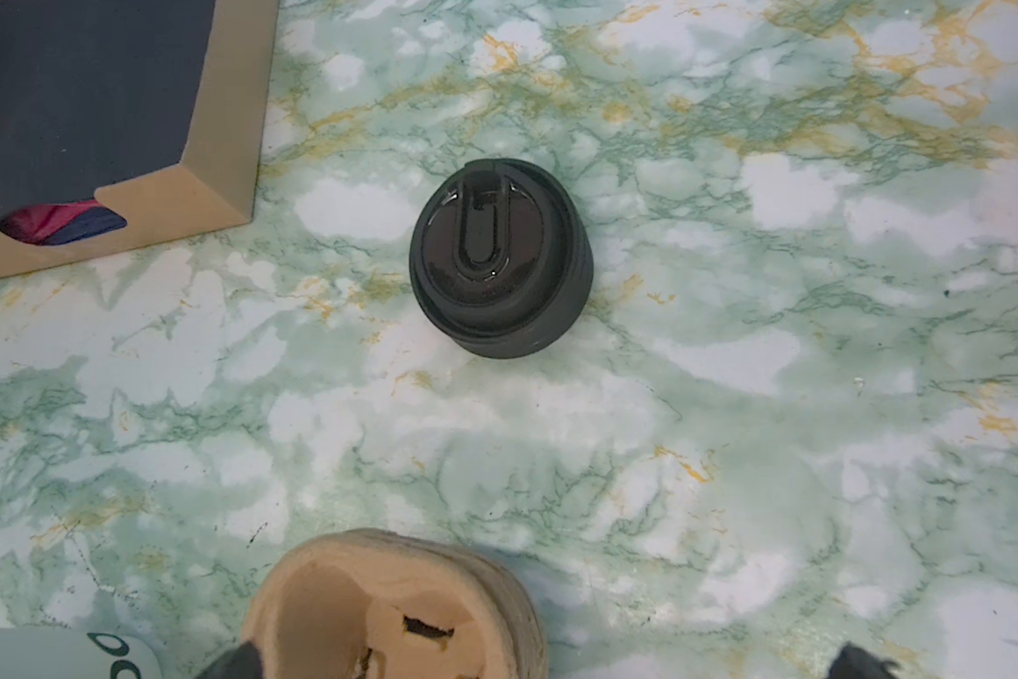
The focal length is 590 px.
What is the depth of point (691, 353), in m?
0.280
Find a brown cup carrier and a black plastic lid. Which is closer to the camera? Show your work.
Brown cup carrier: at (395, 632), depth ≈ 23.1 cm
Black plastic lid: at (501, 247), depth ≈ 27.6 cm
Comparison: 23.1 < 27.6
Answer: brown cup carrier
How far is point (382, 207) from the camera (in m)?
0.346
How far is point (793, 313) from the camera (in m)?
0.275
